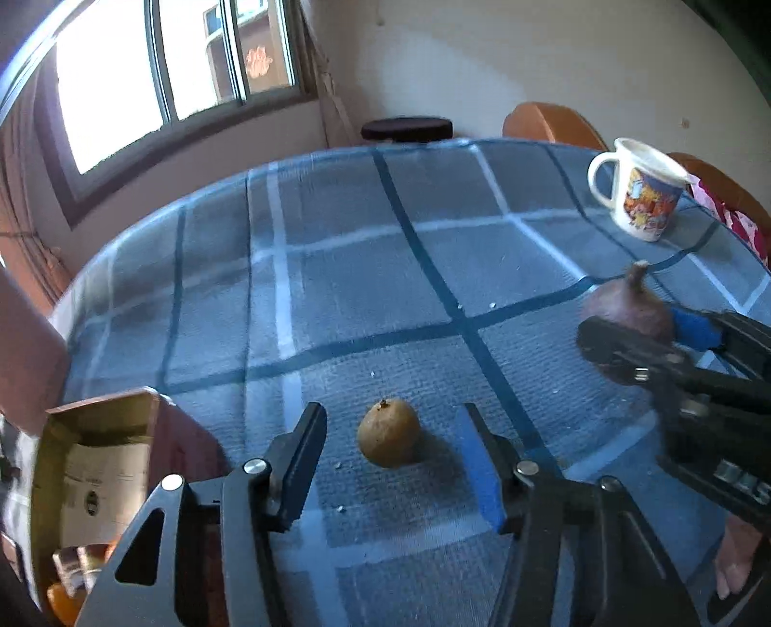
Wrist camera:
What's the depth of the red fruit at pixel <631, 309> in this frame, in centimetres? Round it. 9 centimetres.
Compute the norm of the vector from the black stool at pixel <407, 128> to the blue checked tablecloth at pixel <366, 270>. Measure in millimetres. 1818 millimetres.
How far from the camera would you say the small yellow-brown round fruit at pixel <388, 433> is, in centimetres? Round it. 11 centimetres.
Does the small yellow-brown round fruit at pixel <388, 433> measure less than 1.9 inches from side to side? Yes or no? Yes.
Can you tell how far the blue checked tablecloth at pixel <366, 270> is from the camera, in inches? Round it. 8 inches.
